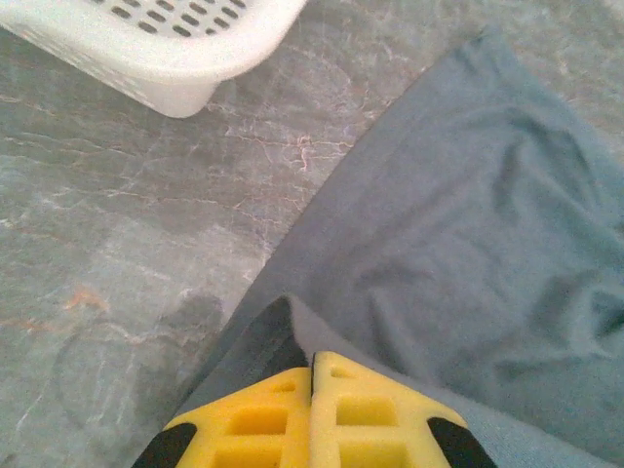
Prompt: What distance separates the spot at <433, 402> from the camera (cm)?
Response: 6.6 cm

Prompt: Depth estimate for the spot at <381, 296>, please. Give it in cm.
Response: 22.5 cm

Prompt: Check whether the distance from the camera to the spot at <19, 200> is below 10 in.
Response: yes

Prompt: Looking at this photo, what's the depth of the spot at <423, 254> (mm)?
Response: 239 mm

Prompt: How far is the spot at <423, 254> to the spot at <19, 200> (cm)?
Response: 22.1 cm

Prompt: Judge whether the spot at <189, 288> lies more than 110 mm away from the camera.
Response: yes

